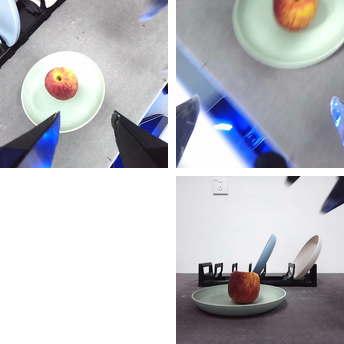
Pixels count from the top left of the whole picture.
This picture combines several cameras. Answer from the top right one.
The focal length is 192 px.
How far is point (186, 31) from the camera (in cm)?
37.6
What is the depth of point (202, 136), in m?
0.091
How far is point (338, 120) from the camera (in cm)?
9.8
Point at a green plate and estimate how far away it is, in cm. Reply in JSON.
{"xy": [254, 36], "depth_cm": 34.9}
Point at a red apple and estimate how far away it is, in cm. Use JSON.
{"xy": [295, 4], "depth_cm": 27.3}
